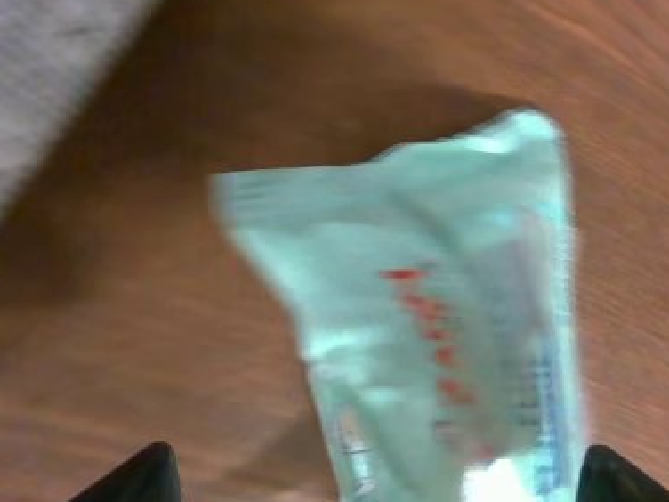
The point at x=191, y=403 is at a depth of 13.3 cm.
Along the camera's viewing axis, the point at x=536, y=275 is 13.6 cm out.
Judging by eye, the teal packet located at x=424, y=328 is 13.5 cm from the camera.
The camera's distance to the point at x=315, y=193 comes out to 13.2 cm.
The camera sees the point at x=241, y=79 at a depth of 12.9 cm.
